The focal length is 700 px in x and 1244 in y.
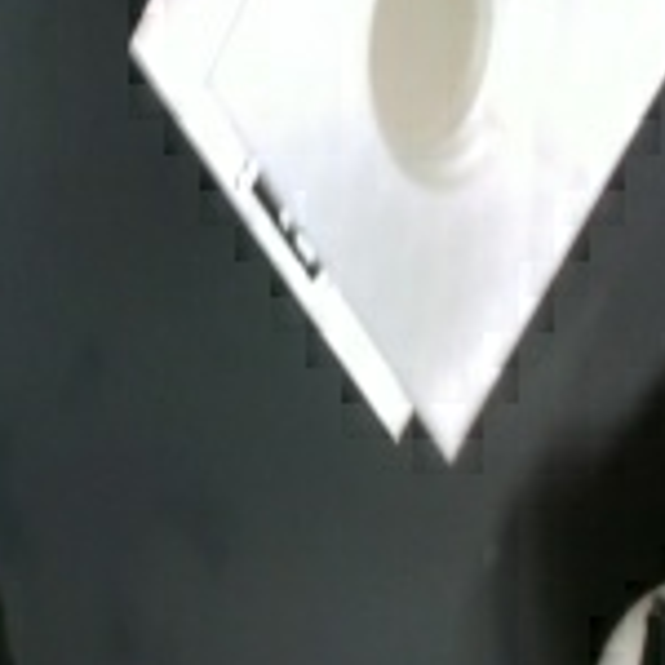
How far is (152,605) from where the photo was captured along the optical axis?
0.194m

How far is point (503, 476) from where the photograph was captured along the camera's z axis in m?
0.197

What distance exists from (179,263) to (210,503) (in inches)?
1.53

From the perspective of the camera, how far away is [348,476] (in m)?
0.193

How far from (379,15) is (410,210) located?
1.9cm

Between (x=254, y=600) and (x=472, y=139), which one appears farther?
(x=254, y=600)

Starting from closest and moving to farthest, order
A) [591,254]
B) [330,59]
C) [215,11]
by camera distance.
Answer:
[330,59] < [215,11] < [591,254]

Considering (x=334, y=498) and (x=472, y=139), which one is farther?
(x=334, y=498)

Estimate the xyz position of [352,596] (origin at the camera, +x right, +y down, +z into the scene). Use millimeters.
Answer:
(5, 42, 199)

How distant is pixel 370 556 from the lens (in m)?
0.198

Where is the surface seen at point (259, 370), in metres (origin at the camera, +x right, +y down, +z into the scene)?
(-0.019, 0.006, 0.185)

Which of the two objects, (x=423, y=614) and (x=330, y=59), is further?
(x=423, y=614)

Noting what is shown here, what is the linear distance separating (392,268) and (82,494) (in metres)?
0.109

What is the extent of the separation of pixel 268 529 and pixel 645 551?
106mm

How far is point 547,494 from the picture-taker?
200 millimetres

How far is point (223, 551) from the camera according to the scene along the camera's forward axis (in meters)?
0.193

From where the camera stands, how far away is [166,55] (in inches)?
6.58

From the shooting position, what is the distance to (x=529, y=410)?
195 millimetres

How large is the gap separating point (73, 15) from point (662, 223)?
0.153m

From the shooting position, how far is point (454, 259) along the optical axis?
11.7 centimetres

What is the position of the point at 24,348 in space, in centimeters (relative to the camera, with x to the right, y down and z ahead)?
(-8.0, 0.2, 17.8)

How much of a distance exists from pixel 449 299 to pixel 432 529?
8.7 centimetres

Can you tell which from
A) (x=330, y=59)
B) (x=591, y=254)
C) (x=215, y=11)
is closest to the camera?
(x=330, y=59)
